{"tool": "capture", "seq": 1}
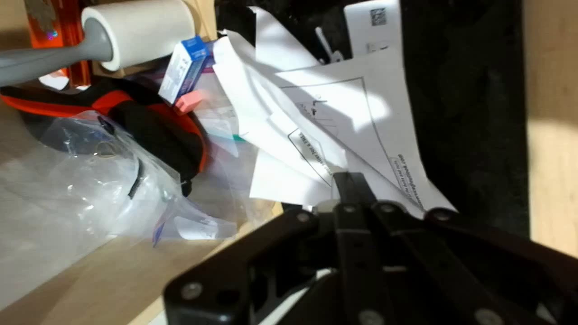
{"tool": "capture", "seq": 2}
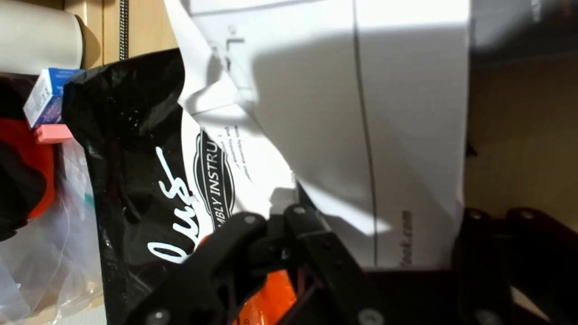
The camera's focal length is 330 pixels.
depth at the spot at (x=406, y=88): 4.0 inches
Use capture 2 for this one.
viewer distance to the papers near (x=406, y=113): 4.2 inches
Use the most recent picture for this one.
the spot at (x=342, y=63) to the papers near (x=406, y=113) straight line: 1.0 inches
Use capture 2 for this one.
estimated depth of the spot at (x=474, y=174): 5.9 inches
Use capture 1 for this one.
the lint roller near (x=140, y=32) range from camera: 14.0 inches
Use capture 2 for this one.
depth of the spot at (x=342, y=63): 4.1 inches
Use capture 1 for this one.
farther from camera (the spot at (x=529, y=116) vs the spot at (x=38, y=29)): The spot at (x=38, y=29)
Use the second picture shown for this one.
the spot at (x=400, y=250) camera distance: 5.2 inches
